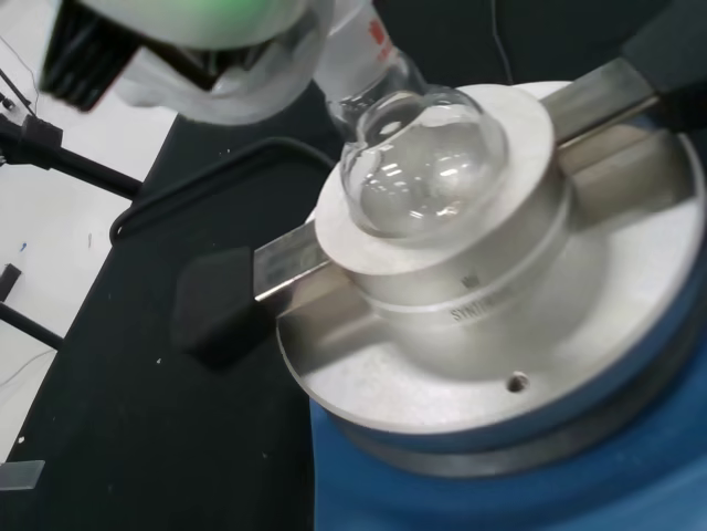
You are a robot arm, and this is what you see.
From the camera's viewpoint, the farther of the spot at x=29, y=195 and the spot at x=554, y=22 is the spot at x=29, y=195.
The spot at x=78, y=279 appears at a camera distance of 179 centimetres.
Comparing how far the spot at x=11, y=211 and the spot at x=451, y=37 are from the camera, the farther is the spot at x=11, y=211.
